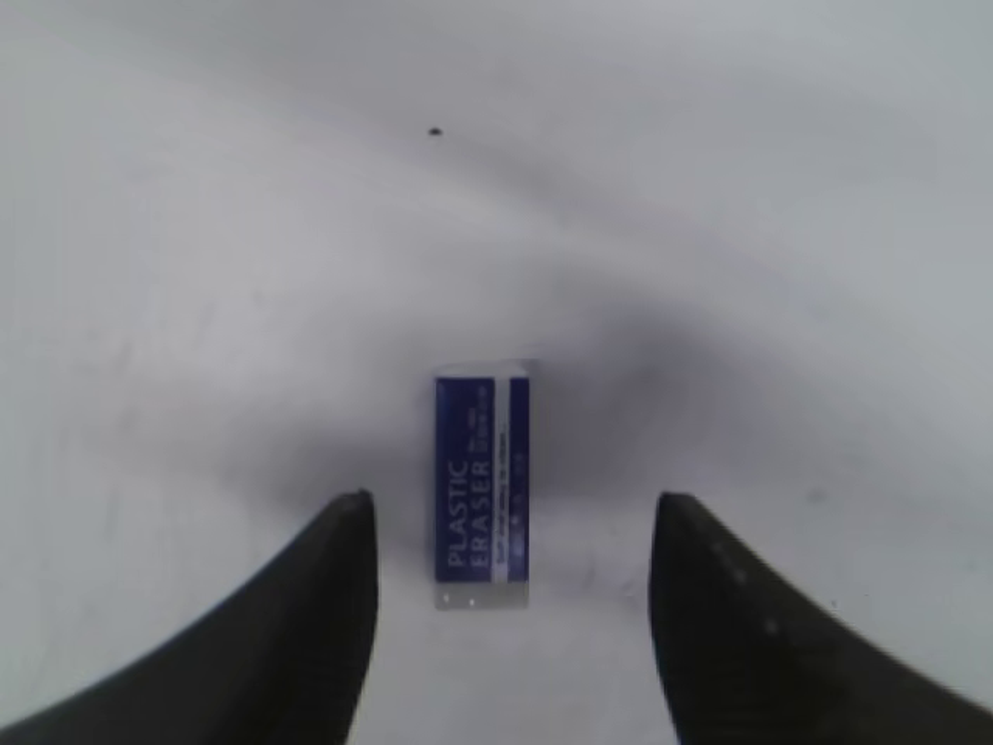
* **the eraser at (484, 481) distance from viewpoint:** 0.155 m
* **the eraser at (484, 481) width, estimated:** 0.019 m
